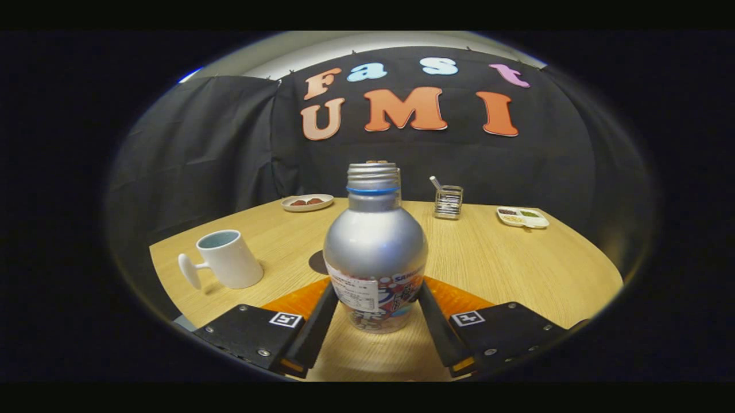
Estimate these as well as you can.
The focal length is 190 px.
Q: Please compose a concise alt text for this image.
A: A gripper is positioned around a silver bottle on a wooden table, before a dark curtain decorated with colourful letters.
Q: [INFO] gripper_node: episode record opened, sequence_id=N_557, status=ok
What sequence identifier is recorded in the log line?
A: The identifier is N_557.
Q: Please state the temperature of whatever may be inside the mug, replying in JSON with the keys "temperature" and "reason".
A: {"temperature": null, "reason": "The temperature of any contents cannot be determined from a photograph."}
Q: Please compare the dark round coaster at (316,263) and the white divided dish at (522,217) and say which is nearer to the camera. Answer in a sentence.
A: The dark round coaster is closest.
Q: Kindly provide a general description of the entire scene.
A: A wide-angle camera looks across a light wooden table, with a silver bottle standing between the two jaws of a gripper in the foreground. A white mug stands to the left, and small dishes and a clear container are placed farther back. Behind the table hangs a dark cloth bearing large colourful letters.
